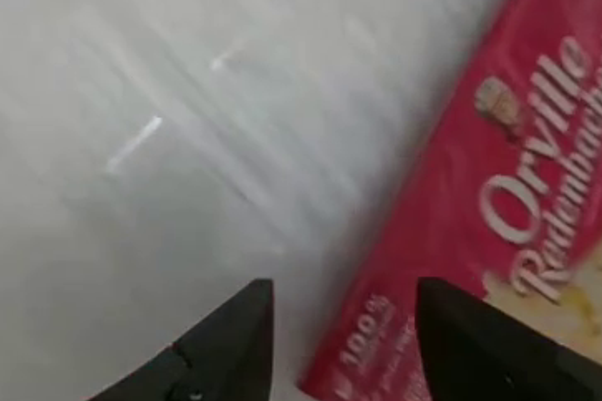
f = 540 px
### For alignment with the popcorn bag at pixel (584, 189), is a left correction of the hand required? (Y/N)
N.

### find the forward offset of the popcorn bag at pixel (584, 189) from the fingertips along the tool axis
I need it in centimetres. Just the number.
2.9

